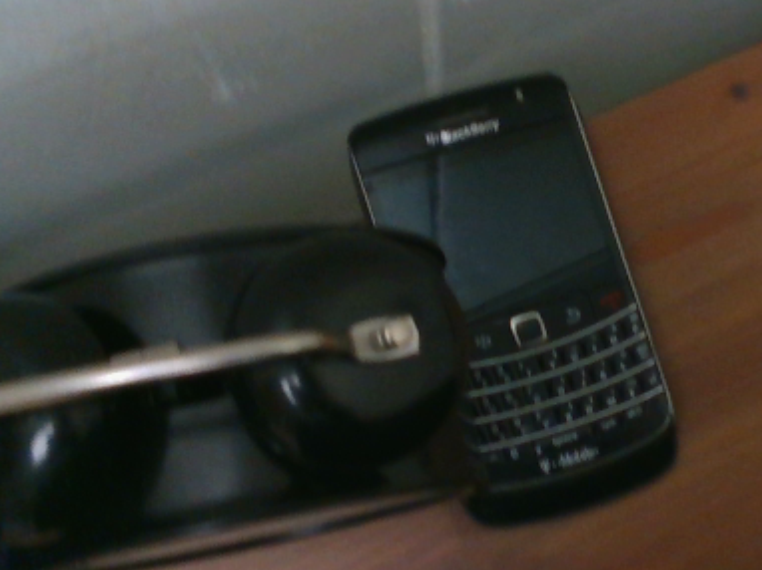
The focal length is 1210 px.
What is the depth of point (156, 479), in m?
0.191
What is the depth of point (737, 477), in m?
0.279
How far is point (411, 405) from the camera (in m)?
0.189
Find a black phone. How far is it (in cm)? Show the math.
Position in the image: (485, 172)
Endpoints: (450, 96), (582, 503)
Size in the image = √((582 - 450)² + (503 - 96)²) = 428 px
Real size ≈ 9.7 cm
Depth = focal length · real size / size in the image = 1210 · 9.7 / 428 = 27.4 cm
